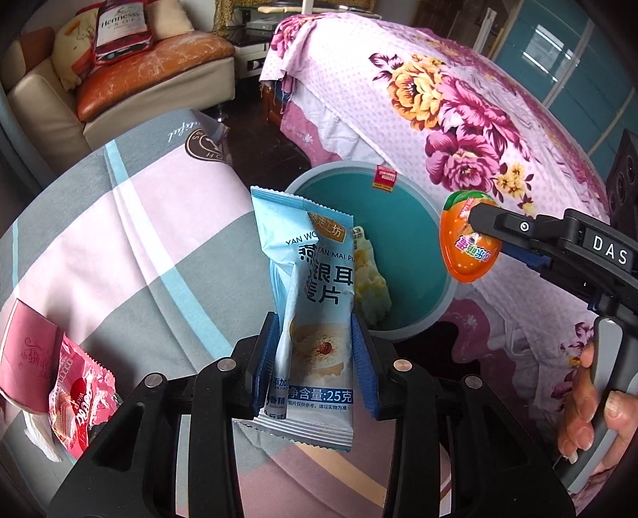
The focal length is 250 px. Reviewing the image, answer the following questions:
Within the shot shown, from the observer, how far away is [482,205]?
12.0cm

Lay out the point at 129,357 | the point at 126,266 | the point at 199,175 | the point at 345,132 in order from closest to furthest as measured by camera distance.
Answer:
the point at 129,357, the point at 126,266, the point at 199,175, the point at 345,132

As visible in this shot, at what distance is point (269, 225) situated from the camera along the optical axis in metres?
0.118

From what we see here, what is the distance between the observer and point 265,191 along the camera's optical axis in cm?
12.2

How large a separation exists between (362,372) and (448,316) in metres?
0.531

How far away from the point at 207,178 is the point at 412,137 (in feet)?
1.070

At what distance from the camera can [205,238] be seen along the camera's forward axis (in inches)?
7.21

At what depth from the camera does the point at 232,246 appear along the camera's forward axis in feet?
0.601

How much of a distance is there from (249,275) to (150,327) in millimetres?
88

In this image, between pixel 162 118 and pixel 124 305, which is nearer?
pixel 124 305

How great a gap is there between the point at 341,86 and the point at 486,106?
265 mm

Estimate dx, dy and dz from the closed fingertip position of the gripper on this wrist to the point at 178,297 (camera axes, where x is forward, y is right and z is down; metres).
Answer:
(0.030, -0.099, -0.006)

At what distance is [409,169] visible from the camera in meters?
0.391

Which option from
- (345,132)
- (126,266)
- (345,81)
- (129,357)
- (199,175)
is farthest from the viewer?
(345,132)

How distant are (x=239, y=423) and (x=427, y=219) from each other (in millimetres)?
330

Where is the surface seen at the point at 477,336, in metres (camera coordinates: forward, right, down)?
(0.437, 0.371, 0.173)

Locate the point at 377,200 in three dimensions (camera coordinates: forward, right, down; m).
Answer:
(0.364, 0.102, -0.091)

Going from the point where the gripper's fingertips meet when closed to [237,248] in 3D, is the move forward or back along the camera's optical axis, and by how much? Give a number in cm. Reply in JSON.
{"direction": "forward", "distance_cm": 5.2}

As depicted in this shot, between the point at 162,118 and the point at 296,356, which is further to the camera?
the point at 162,118

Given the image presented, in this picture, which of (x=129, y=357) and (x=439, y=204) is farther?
(x=439, y=204)

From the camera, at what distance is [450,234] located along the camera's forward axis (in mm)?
142

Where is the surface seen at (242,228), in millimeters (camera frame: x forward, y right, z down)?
(190, -56, -25)

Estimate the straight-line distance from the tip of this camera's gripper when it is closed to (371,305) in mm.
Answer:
277

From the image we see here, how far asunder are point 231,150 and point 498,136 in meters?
0.945

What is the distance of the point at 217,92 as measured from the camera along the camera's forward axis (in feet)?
2.556

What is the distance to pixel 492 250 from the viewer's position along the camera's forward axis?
0.126 meters

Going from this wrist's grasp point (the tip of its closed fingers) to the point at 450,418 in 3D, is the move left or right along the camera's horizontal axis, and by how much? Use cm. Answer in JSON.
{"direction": "right", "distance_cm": 4.7}
